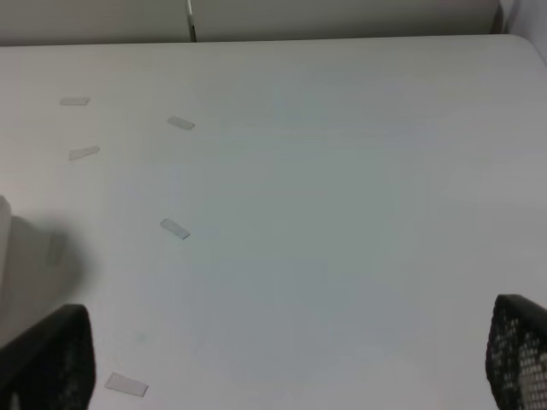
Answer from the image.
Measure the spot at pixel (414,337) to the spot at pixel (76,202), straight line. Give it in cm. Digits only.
32.8
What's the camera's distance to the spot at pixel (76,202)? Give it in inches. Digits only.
19.6
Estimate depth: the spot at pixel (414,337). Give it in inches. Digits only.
15.8
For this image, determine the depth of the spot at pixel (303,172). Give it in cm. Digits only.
52.7
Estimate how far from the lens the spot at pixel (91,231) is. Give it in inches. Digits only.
18.6
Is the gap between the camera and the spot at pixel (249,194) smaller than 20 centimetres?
Nope
